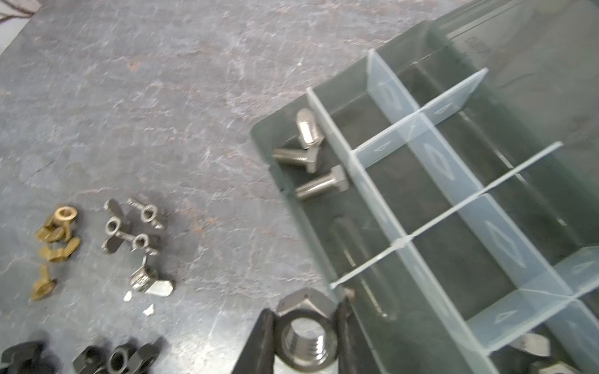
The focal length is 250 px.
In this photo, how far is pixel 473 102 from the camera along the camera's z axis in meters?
0.23

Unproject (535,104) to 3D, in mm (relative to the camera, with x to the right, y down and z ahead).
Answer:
(232, -76, 244)

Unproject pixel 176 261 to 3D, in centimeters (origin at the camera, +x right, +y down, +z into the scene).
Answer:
(-12.9, 7.3, 26.6)

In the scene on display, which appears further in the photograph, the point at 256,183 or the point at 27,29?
the point at 27,29

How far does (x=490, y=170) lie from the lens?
0.23 metres

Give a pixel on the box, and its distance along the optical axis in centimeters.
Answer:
(275, 174), 22.0 centimeters

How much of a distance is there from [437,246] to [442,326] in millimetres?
59

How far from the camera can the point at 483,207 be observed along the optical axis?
187 millimetres

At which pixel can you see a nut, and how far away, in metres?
[304,345], 0.097 metres

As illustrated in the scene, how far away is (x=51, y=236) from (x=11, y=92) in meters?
0.28

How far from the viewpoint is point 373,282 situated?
0.740ft

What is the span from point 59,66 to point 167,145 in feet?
0.85

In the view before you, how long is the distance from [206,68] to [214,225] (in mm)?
201

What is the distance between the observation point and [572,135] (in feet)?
0.76

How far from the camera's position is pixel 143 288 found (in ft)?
0.82

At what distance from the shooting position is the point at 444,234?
226 millimetres

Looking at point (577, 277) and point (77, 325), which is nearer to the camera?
point (577, 277)

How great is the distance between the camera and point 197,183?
28.7 cm

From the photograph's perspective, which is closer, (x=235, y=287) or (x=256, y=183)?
(x=235, y=287)
